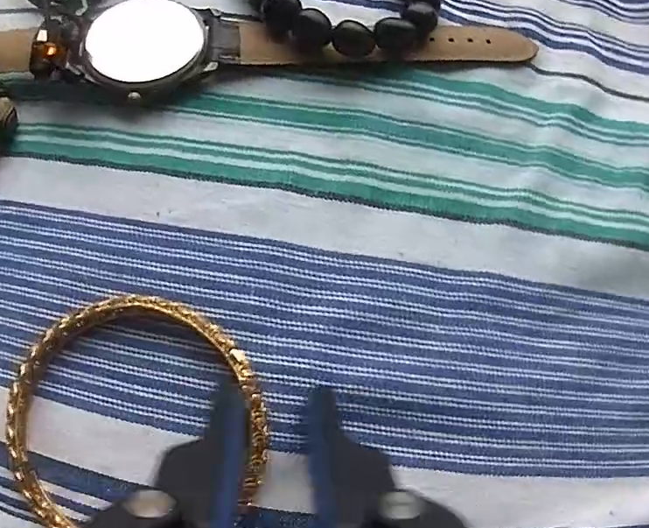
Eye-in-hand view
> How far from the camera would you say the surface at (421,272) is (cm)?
approx. 13.8 centimeters
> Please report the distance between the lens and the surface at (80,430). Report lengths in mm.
approx. 118 millimeters
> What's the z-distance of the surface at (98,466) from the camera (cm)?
approx. 11.6 centimeters
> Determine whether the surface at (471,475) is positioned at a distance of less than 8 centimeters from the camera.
nope
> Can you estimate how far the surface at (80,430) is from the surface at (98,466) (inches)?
approx. 0.4 inches
